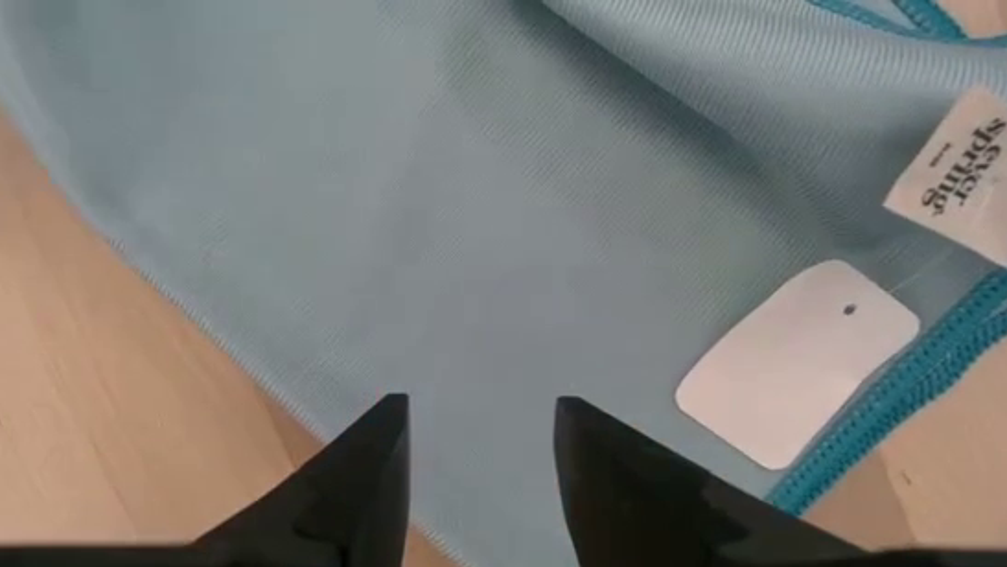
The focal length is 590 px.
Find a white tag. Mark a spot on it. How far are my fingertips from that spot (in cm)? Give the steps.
Where the fingertips would meet: pixel (491, 433), depth ≈ 10.9 cm
White tag: pixel (779, 374), depth ≈ 14.7 cm
Forward = object depth - fingertip depth = 14.7 - 10.9 = 3.8 cm
Right of the fingertips ≈ 7.6 cm
Down from the fingertips ≈ -0.8 cm
Distance = √(forward² + right² + down²) = √(3.8² + 7.6² + (-0.8)²) = 8.5 cm
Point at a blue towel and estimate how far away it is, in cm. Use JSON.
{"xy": [464, 201], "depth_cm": 14.9}
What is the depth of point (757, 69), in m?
0.134
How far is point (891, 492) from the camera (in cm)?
14.8
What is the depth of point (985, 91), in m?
0.127
